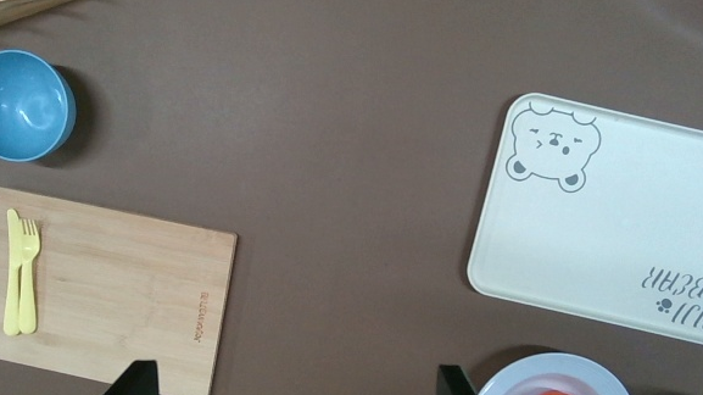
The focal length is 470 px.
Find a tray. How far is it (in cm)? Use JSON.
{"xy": [596, 231], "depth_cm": 60.8}
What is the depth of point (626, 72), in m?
0.59
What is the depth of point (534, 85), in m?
0.60
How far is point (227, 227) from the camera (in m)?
0.63
